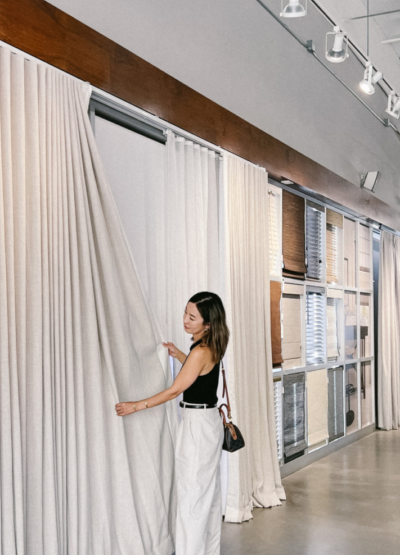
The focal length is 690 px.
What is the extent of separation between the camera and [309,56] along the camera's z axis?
7.49m

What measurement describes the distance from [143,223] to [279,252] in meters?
2.32

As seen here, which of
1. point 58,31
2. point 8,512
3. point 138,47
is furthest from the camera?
point 138,47

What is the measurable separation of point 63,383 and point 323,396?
482 centimetres

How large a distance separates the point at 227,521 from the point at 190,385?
1.89 m

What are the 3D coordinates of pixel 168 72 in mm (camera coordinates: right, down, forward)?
(-215, -1375, 4768)

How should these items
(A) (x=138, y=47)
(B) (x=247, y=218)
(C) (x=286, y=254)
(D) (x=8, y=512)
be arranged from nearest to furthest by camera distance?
(D) (x=8, y=512) → (A) (x=138, y=47) → (B) (x=247, y=218) → (C) (x=286, y=254)

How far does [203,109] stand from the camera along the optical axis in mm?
4977

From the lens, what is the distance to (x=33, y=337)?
3178 millimetres

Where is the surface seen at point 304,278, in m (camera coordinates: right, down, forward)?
(1.06, 0.01, 7.12)

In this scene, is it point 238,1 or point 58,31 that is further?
point 238,1

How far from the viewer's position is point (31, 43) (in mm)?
3366

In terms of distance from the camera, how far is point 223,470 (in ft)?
17.0

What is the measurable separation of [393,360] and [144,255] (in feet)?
21.2

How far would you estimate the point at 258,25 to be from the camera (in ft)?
20.4

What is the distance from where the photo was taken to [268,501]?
17.8ft

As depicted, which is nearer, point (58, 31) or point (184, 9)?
point (58, 31)

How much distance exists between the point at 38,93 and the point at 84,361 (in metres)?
1.35

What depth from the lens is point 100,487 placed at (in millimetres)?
3535

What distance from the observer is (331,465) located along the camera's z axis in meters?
7.12

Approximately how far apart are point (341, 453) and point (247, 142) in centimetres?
402

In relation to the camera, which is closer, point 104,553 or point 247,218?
point 104,553

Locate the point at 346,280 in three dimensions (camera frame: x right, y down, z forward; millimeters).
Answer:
(1775, 39, 8558)
